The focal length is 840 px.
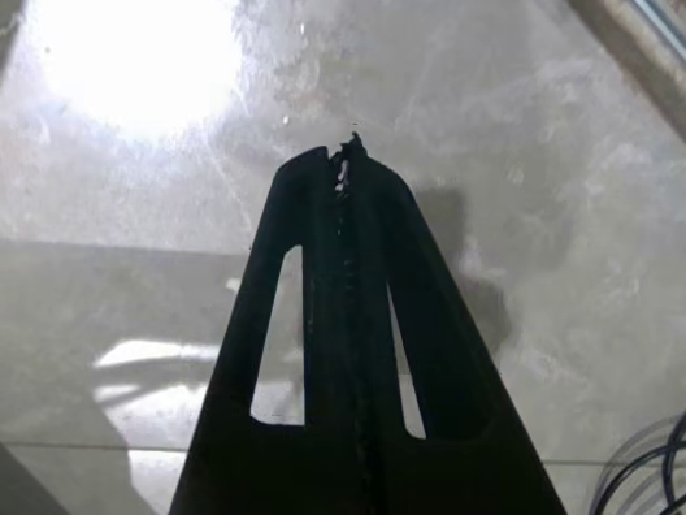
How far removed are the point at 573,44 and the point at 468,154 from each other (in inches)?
3.66

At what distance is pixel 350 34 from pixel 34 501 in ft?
1.224

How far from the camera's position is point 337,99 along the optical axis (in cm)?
52.6

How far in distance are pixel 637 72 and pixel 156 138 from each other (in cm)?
30.1

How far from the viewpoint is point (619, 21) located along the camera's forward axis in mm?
504

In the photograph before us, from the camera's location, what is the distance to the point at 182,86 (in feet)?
1.699

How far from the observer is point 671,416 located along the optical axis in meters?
0.575

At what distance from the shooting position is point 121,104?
0.517 m

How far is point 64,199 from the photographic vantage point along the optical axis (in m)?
0.524

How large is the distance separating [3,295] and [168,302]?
109 millimetres

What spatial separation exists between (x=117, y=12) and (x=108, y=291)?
0.585 ft

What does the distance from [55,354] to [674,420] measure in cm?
40.8

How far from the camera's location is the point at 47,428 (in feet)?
1.801

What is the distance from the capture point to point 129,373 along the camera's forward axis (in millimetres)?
547

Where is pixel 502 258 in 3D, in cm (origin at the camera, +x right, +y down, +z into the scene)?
(10.0, -0.1, 55.1)

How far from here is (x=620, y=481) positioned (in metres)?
0.579

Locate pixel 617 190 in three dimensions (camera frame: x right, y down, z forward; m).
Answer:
(0.172, -0.043, 0.549)

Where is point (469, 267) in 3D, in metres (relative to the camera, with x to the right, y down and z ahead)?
(0.079, 0.005, 0.549)
